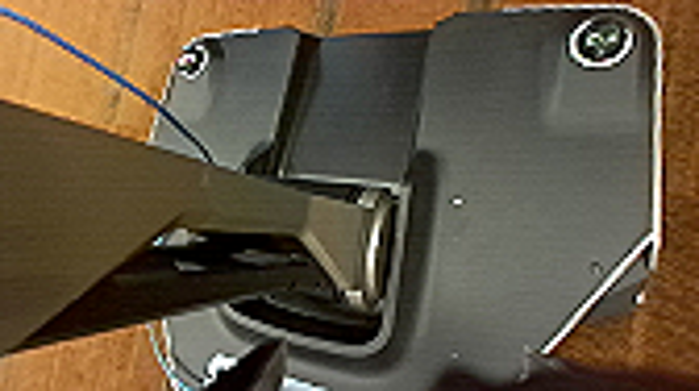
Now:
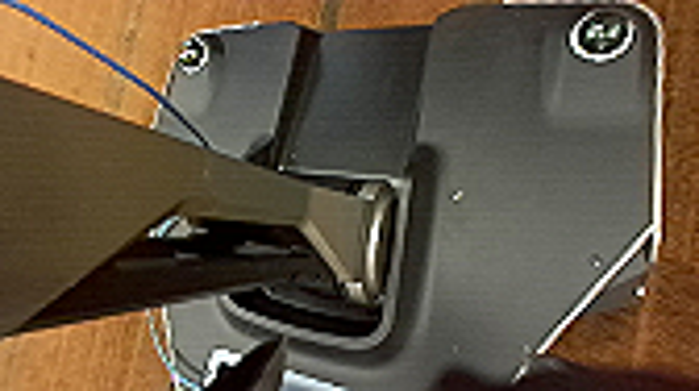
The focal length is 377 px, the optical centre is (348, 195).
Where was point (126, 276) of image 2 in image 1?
on the gripper
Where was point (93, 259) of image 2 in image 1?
on the gripper
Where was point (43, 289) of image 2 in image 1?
on the gripper
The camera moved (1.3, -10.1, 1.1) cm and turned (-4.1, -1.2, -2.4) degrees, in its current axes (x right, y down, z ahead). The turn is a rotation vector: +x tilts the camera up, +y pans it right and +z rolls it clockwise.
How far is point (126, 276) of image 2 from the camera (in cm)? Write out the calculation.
In image 1: it moves with the camera, so can't triangulate
Depth by eye ≈ 15.3 cm
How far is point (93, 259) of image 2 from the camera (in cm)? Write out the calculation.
In image 1: it moves with the camera, so can't triangulate
Depth by eye ≈ 13.4 cm
